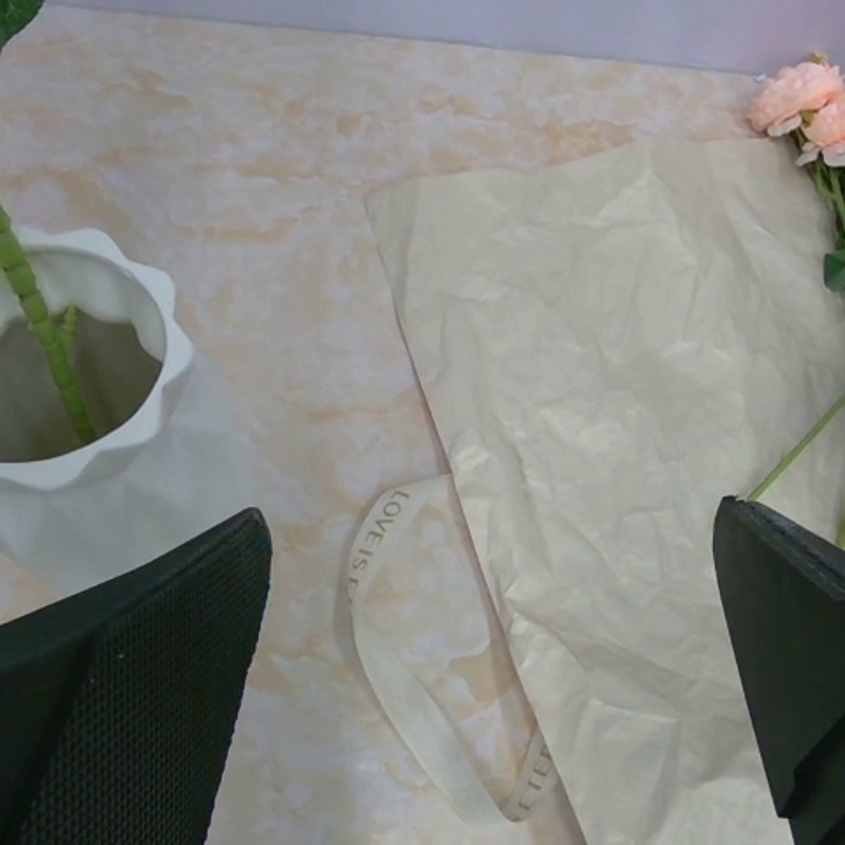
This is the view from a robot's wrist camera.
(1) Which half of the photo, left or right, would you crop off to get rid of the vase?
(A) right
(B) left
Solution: B
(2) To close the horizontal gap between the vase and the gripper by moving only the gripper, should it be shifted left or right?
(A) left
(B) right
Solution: A
